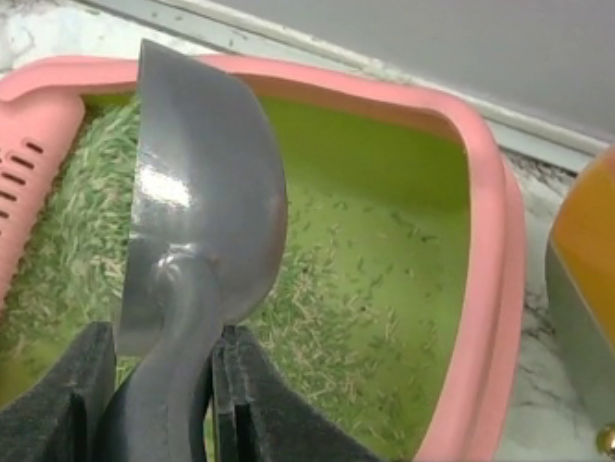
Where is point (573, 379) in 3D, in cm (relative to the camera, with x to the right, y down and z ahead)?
(15.3, 8.7, 44.7)

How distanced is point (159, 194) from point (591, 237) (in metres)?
0.256

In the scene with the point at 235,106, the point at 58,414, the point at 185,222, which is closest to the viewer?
the point at 58,414

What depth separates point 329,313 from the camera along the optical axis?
1.573 ft

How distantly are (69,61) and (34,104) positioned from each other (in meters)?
0.036

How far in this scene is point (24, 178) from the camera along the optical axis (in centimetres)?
44.0

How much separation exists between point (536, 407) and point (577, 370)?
0.144ft

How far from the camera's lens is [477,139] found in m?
0.352

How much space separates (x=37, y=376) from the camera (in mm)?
475

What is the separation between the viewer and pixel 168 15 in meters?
0.595

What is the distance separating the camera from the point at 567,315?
0.414 metres

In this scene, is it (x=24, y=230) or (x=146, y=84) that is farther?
(x=24, y=230)

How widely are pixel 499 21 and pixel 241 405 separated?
1.406 ft

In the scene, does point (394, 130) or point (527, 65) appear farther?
point (527, 65)

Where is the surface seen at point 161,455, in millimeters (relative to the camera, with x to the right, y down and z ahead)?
(-21, 33, 103)

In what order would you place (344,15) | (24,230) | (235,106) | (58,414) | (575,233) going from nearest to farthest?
(58,414) → (235,106) → (575,233) → (24,230) → (344,15)

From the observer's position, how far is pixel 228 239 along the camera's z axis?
0.166 m

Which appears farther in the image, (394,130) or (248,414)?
(394,130)

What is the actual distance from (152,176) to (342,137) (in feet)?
1.049

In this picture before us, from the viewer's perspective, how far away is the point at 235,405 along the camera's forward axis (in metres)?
0.100

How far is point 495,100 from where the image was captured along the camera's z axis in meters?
0.542

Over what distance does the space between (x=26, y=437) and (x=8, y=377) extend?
17.06 inches

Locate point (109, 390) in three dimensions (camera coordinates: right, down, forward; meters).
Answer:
(-0.036, 0.029, 0.127)
